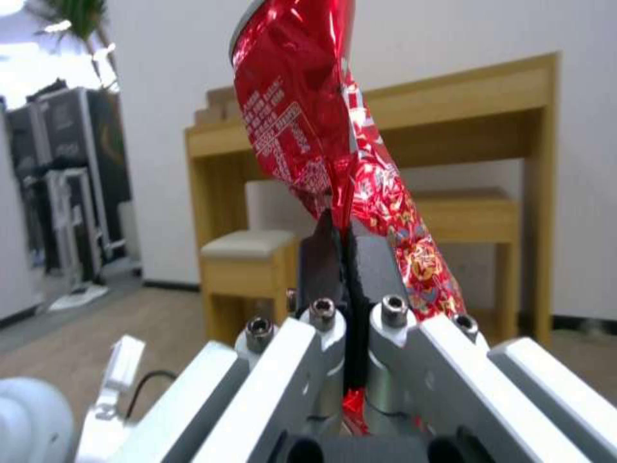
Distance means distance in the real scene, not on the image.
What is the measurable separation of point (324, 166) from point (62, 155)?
373.4 cm

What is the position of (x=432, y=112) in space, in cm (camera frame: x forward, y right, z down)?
(90.2, 35.4, -26.1)

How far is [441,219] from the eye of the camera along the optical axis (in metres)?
0.95

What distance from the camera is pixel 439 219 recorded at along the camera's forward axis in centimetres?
95.1

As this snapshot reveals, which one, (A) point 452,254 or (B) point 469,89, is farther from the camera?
(A) point 452,254

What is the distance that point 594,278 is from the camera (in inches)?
48.05

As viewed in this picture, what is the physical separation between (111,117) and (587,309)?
3269 mm

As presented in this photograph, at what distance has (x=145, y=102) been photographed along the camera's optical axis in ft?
6.66

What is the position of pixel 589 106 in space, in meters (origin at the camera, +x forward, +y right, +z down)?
(1.147, 1.027, -0.348)

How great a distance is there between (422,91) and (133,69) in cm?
190.4

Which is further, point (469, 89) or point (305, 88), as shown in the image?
point (469, 89)

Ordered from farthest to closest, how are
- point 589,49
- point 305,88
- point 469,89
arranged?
point 589,49 → point 469,89 → point 305,88

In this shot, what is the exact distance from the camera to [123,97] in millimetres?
2095

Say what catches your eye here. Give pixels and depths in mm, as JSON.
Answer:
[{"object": "can", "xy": [308, 109], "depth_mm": 131}]

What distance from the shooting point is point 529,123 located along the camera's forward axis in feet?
3.23

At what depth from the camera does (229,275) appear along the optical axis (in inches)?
46.66

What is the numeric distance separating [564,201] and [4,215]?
9.918ft

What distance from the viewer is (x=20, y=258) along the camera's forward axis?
203.6 cm
